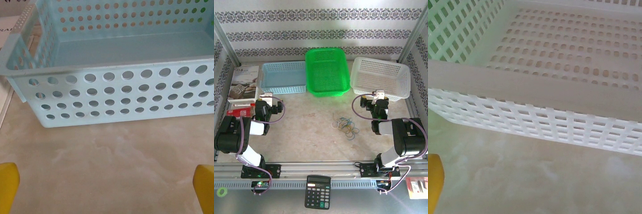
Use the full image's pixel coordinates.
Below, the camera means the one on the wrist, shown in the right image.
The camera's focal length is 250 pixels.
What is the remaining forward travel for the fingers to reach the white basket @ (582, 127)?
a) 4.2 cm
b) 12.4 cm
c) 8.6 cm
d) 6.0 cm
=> a) 4.2 cm
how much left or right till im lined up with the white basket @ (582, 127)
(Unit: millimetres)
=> 10 mm right
